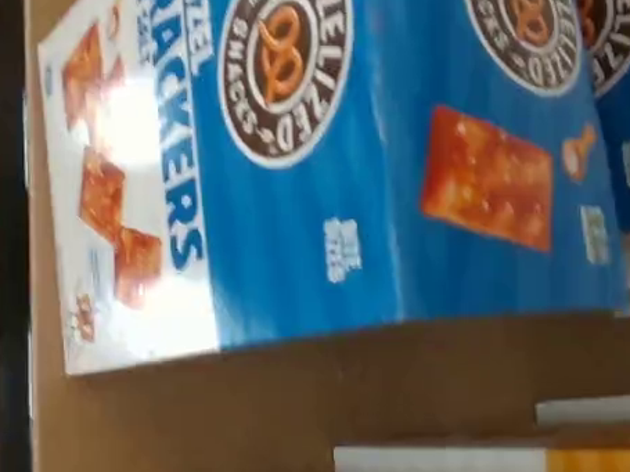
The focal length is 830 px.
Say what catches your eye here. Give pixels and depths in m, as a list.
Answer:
- blue cracker box (320, 111): 0.190 m

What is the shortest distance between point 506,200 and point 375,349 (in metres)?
0.25

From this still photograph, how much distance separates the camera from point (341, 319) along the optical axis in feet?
0.59

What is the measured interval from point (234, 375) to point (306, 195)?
7.84 inches

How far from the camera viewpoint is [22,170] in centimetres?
36.3

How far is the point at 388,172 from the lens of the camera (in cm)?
17.0

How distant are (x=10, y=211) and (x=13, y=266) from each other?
26mm

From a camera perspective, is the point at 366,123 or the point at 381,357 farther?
the point at 381,357

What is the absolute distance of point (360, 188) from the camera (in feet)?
0.58

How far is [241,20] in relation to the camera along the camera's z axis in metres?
0.22

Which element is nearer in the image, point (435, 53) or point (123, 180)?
point (435, 53)

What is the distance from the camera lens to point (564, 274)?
18.3 cm

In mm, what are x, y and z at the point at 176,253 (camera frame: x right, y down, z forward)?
(-41, 5, 247)

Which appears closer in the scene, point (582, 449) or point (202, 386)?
point (582, 449)

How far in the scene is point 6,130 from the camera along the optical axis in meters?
0.38

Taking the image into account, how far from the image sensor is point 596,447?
0.904 ft

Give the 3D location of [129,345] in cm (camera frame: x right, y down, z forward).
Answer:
(-6.2, 3.7, 28.0)

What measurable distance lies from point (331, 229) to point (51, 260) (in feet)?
0.63
